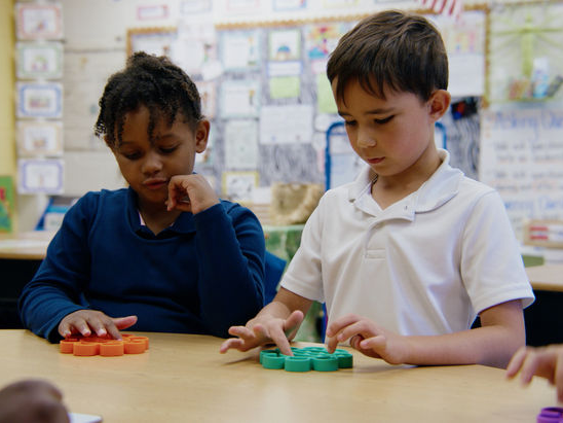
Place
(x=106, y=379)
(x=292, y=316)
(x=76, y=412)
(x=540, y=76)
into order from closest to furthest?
(x=76, y=412), (x=106, y=379), (x=292, y=316), (x=540, y=76)

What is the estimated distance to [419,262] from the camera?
3.84ft

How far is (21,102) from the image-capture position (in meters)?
5.01

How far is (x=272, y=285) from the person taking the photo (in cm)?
162

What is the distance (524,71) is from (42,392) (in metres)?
3.94

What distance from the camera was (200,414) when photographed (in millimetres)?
702

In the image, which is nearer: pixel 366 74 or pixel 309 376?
pixel 309 376

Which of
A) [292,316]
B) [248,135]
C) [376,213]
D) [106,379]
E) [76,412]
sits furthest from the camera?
[248,135]

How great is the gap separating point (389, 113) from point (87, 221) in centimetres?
64

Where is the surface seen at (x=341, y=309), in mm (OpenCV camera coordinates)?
(108, 176, 1270)

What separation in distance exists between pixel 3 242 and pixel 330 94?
2327mm

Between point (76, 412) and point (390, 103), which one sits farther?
point (390, 103)

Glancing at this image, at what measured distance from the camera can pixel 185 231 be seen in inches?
53.8

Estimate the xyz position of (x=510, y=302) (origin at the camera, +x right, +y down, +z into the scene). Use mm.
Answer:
(347, 137, 1078)

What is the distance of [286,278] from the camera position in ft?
4.26

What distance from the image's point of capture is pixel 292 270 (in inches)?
51.5

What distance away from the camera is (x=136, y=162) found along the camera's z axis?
52.7 inches

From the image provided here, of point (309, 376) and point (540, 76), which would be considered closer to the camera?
point (309, 376)

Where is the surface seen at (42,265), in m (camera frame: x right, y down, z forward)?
(-0.48, 0.11, 1.39)

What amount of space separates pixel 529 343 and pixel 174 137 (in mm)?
1302

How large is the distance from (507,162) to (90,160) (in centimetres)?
278

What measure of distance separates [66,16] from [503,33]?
298 centimetres

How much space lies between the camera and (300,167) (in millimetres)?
4535
